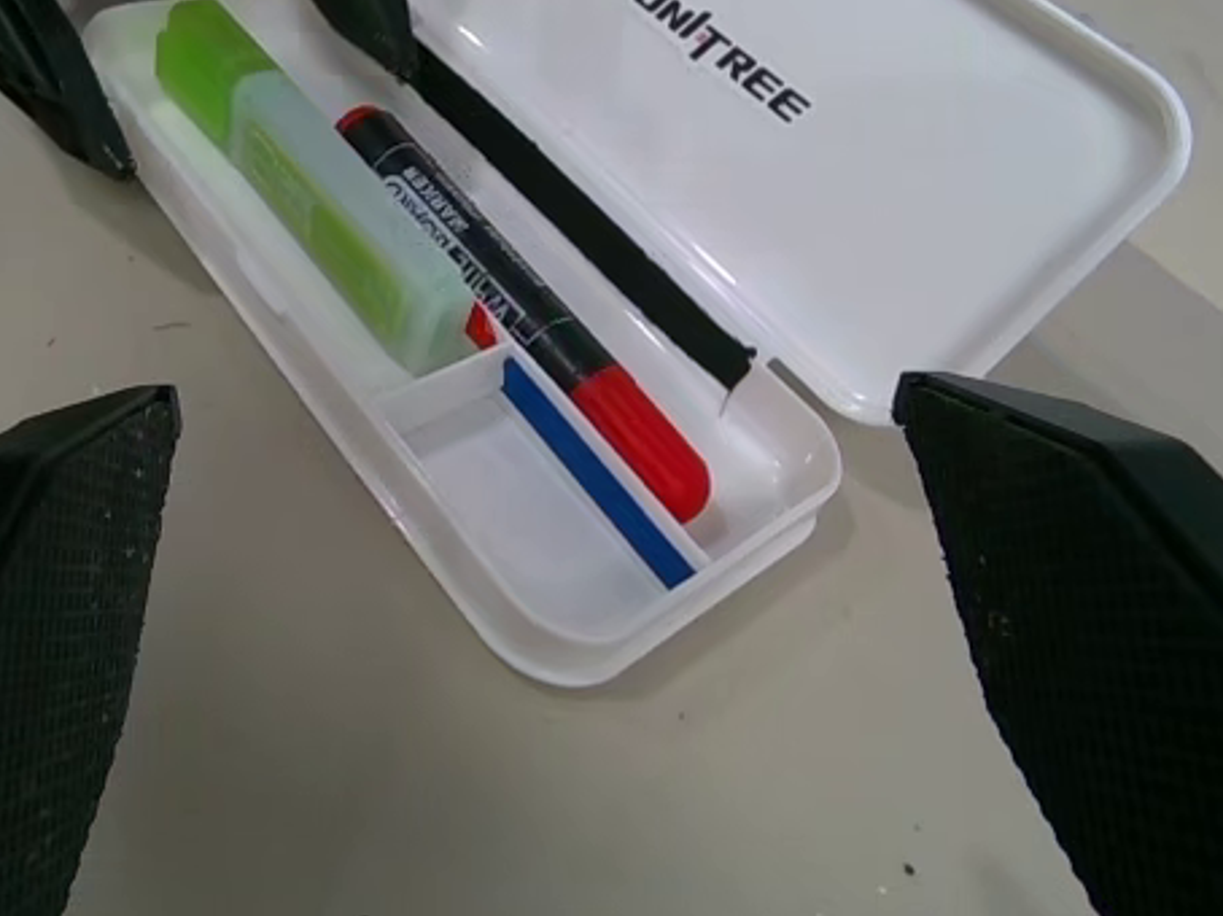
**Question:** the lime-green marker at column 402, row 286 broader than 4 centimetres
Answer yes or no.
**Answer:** No

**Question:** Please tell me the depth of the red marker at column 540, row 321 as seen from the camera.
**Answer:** About 0.246 metres

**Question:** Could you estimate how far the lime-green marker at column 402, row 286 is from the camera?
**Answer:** About 0.232 metres

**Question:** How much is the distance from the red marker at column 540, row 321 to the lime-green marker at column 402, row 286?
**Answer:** About 0.035 metres

